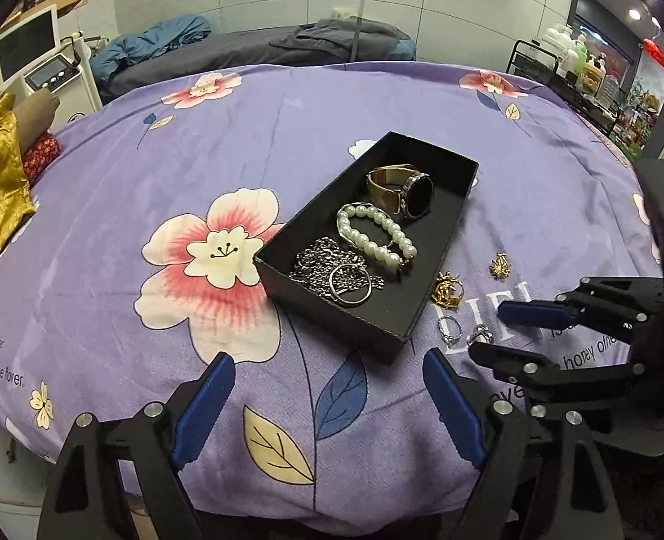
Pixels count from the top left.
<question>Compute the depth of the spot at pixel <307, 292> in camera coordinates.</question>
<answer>Depth: 139 millimeters.</answer>
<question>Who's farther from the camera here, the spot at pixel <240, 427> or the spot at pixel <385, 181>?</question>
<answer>The spot at pixel <385, 181>, I'd say.</answer>
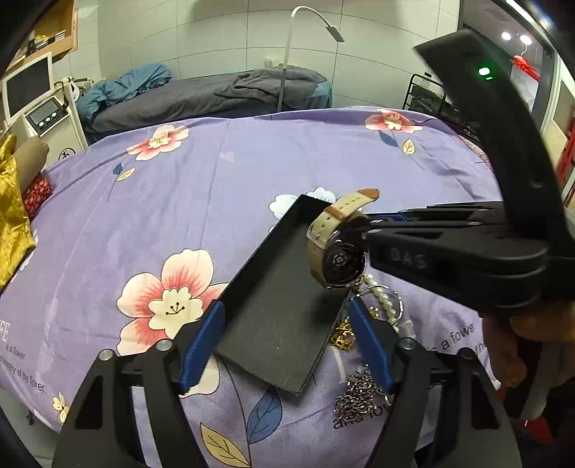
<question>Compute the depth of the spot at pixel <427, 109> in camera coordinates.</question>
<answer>Depth: 739 millimeters.</answer>
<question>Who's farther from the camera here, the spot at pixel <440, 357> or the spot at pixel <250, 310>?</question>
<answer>The spot at pixel <250, 310>, I'd say.</answer>
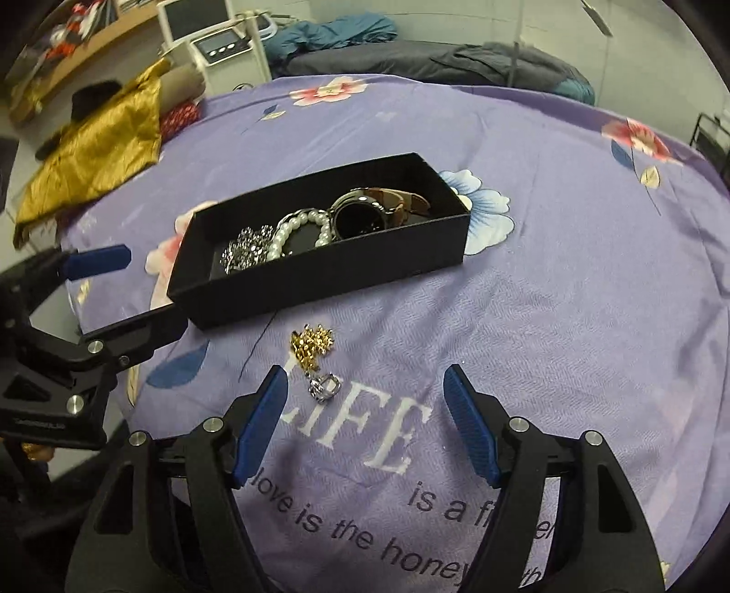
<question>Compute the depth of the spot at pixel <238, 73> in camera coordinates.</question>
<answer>Depth: 830 millimeters.</answer>
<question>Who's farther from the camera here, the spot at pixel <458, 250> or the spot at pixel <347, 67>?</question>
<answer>The spot at pixel <347, 67>, I'd say.</answer>
